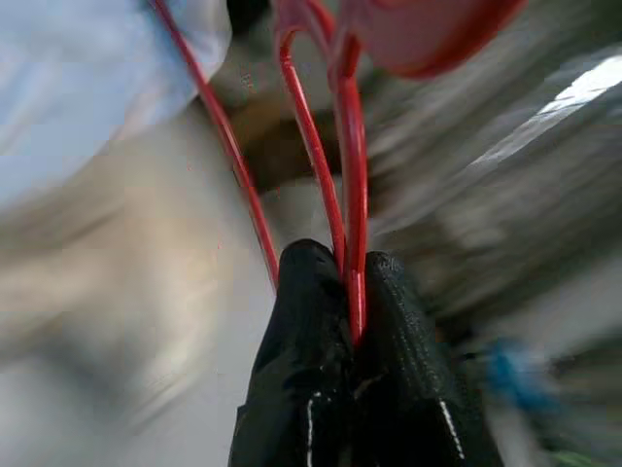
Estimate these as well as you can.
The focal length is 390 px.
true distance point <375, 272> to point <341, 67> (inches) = 1.5
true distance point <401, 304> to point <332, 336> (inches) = 0.6
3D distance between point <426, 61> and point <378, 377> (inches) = 1.9
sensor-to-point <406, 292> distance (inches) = 2.8
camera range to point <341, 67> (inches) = 2.5
